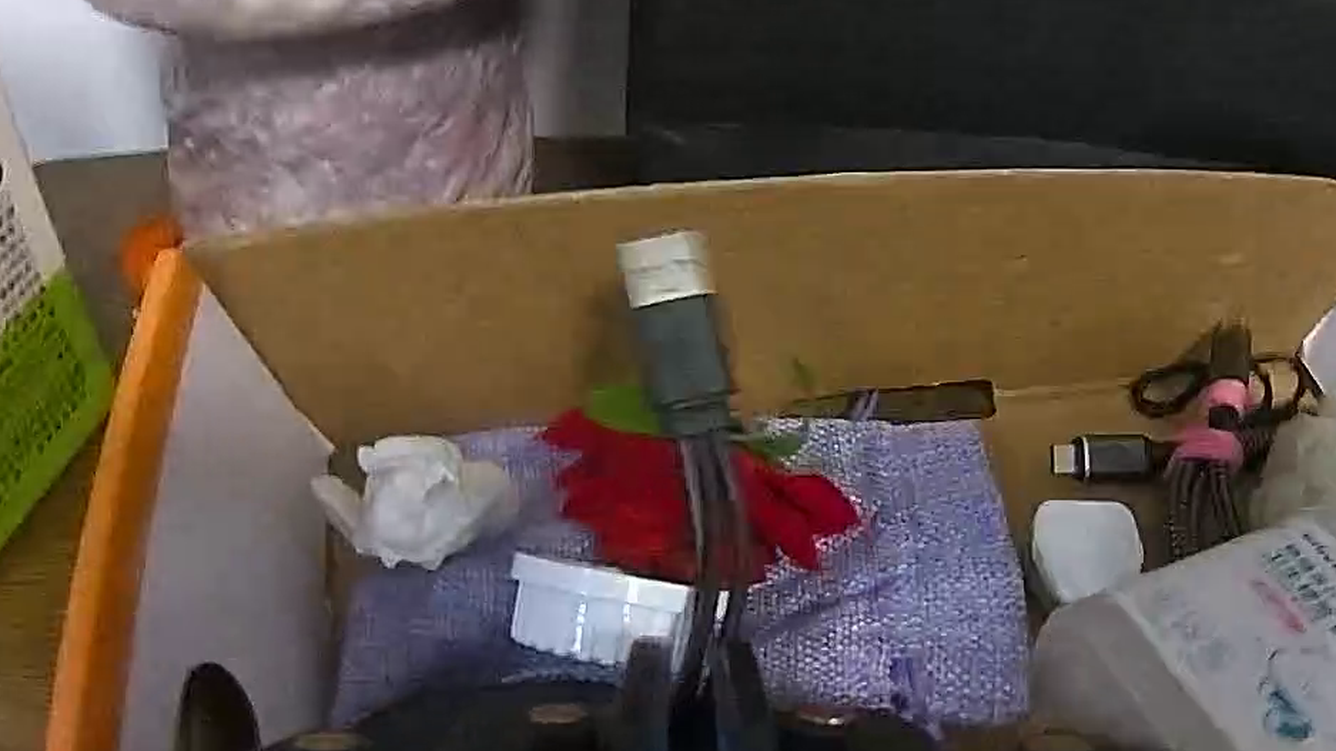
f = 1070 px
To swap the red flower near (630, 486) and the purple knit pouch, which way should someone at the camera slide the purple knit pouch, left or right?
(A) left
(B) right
A
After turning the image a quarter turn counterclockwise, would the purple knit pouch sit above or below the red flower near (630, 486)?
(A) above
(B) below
A
